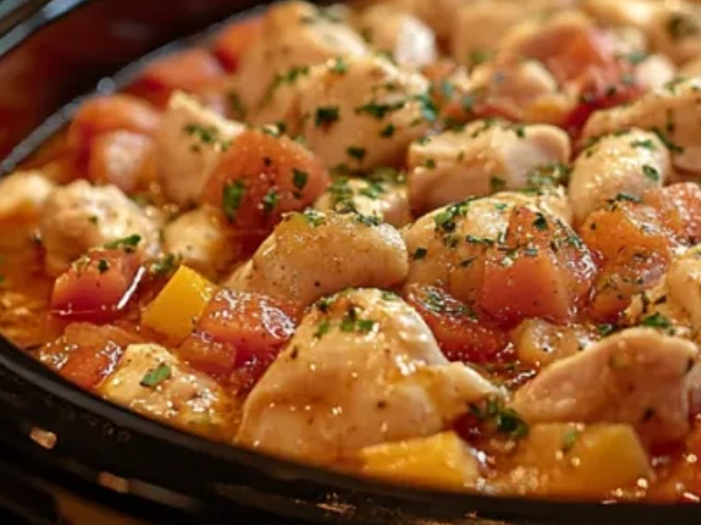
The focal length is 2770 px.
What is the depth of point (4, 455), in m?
0.402
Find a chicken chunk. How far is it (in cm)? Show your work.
Position in the image: (355, 383)
Edge pixels: (245, 413), (462, 364)
Apparent size = √((462 − 245)² + (413 − 364)²) = 222 px
Physical size ≈ 3.7 cm
Distance = focal length × physical size / apparent size = 2770 × 3.7 / 222 = 46.2 cm
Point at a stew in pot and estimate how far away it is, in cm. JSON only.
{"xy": [693, 234], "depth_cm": 53.3}
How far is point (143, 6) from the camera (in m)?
0.650
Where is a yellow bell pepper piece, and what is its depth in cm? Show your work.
Position in the image: (578, 462)
Edge pixels: (512, 464), (649, 459)
Apparent size = √((649 − 512)² + (464 − 459)²) = 137 px
Physical size ≈ 2.2 cm
Distance = focal length × physical size / apparent size = 2770 × 2.2 / 137 = 44.5 cm
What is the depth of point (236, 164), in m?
0.560
